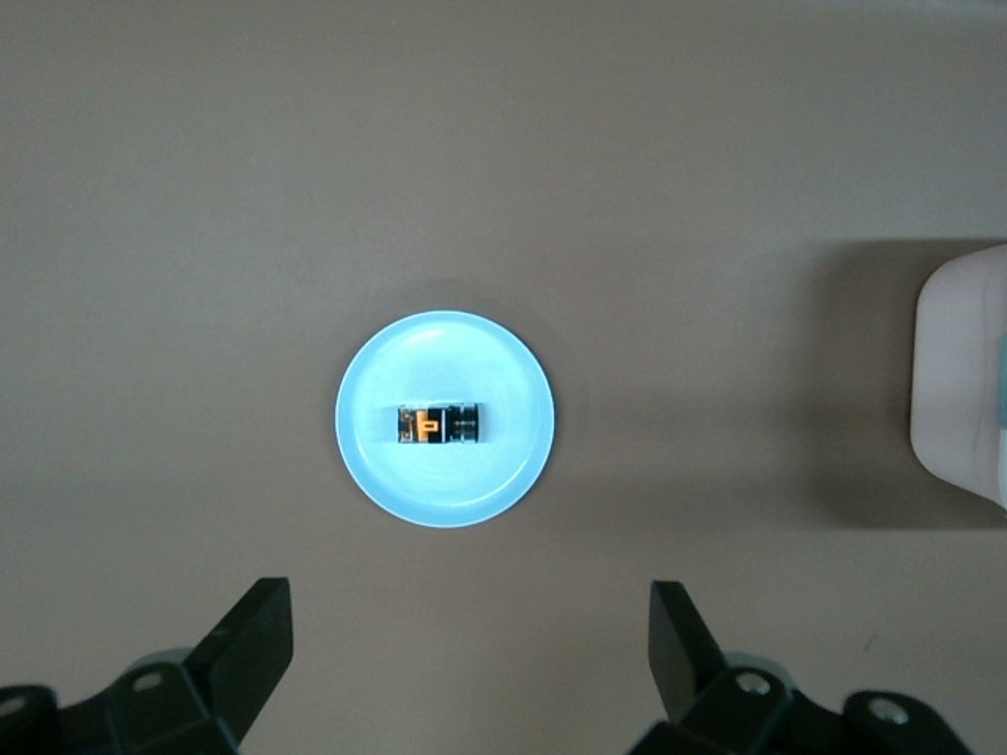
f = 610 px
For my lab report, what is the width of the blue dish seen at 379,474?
around 7.4 in
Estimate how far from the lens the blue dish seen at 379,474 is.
around 21.1 in
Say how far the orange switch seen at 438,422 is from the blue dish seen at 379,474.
around 3.2 in
